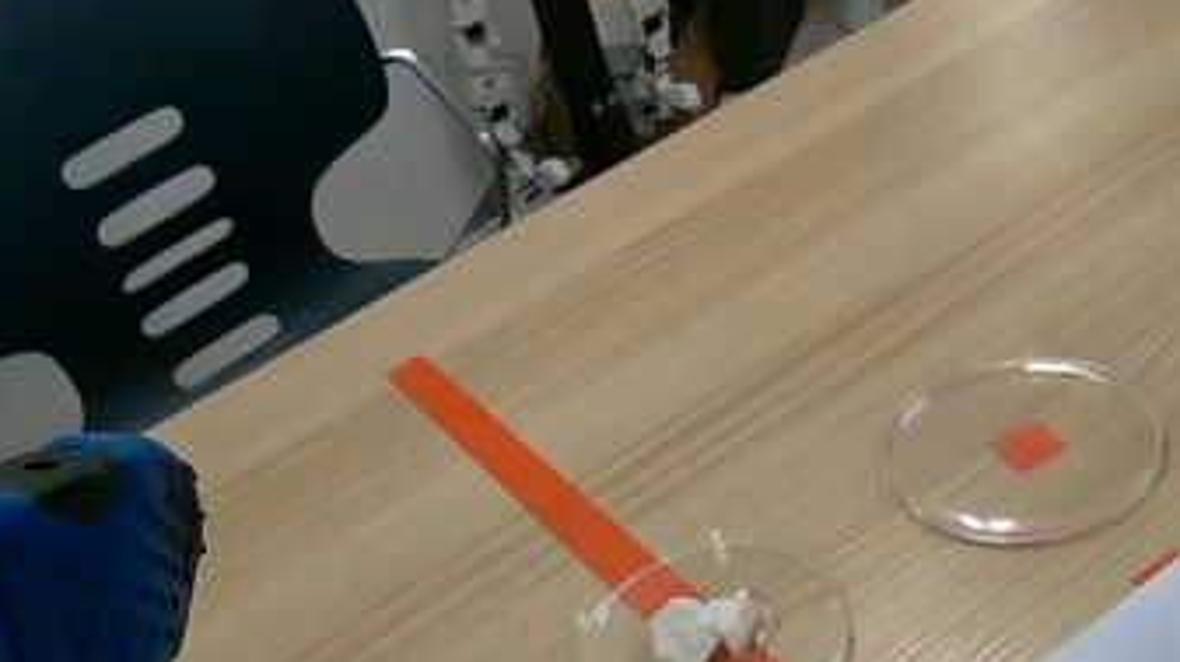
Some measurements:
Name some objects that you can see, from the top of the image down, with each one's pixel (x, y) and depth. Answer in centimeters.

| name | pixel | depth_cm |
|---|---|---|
| clear petri dish | [1020, 450] | 48.1 |
| white chunk | [737, 618] | 43.8 |

